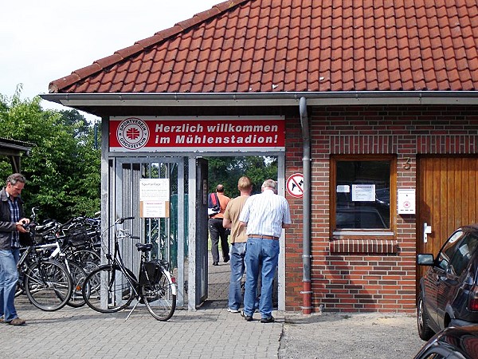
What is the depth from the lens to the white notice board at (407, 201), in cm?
1068.8
